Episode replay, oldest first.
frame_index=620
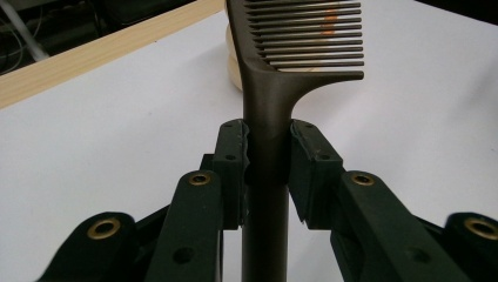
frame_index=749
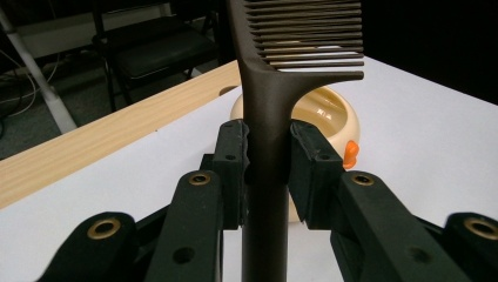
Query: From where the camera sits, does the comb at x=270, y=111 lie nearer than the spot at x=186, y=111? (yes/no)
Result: yes
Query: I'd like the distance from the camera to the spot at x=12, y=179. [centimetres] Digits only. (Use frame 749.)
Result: 28.3
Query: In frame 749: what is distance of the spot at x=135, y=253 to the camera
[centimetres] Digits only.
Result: 6.2
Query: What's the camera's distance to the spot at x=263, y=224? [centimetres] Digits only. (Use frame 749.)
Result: 10.1
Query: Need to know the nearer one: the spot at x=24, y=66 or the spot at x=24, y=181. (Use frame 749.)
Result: spot at x=24, y=181
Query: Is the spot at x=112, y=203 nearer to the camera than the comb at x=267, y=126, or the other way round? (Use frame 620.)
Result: comb at x=267, y=126
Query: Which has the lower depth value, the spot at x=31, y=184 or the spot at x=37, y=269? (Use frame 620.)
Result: spot at x=37, y=269
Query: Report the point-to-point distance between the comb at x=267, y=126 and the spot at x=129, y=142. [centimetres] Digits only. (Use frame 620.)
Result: 17.6
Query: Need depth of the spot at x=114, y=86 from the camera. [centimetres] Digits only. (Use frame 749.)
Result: 123.3
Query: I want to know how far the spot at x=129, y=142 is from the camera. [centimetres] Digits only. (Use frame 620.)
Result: 23.1
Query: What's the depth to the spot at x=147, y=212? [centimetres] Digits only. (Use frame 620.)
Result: 19.1
